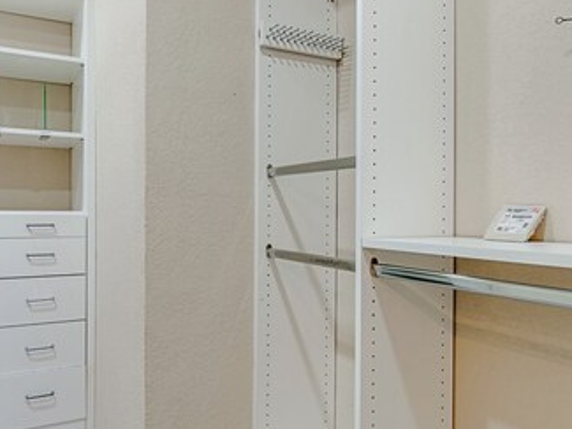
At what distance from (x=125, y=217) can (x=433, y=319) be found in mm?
1015

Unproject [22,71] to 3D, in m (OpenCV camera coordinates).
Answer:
(-1.22, -0.66, 2.24)

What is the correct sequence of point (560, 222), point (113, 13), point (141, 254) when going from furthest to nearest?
point (113, 13), point (141, 254), point (560, 222)

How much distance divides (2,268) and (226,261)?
1057 millimetres

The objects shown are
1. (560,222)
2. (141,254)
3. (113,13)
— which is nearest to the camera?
(560,222)

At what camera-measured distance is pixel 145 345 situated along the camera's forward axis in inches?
56.7

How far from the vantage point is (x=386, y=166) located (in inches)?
44.3

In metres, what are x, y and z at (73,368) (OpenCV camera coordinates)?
(-0.93, 0.66, 2.12)

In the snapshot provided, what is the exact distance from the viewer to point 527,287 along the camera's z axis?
33.3 inches

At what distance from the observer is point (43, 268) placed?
2.07m

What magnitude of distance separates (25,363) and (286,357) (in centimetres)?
116

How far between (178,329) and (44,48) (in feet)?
5.66

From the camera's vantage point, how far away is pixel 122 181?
66.5 inches

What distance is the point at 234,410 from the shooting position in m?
1.58

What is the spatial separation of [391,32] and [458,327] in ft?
2.32

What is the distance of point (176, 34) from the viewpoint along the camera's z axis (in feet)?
4.85

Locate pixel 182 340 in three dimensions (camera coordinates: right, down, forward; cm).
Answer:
(-32, 38, 149)

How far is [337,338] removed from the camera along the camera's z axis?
1.70m

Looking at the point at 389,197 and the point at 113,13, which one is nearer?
the point at 389,197

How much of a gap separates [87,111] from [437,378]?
1.77 meters

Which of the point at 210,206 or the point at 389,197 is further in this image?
the point at 210,206

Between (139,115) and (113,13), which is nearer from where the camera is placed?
(139,115)

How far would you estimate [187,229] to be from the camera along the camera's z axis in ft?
4.94
